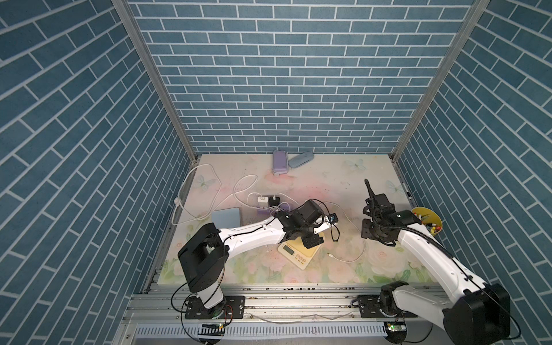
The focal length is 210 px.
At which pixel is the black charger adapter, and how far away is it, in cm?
(272, 203), 95.0 cm
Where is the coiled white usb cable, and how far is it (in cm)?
(261, 197), 92.3 cm
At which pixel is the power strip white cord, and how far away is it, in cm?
(215, 205), 101.7 cm
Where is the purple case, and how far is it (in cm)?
(280, 162), 117.6 cm
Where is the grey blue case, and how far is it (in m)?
(304, 158), 1.198 m
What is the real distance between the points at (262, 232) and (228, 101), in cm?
72.0
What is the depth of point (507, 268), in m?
0.642
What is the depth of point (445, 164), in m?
0.881
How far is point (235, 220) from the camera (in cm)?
95.5
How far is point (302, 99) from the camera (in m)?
0.992
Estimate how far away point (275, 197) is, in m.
0.941
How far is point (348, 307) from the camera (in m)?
0.764
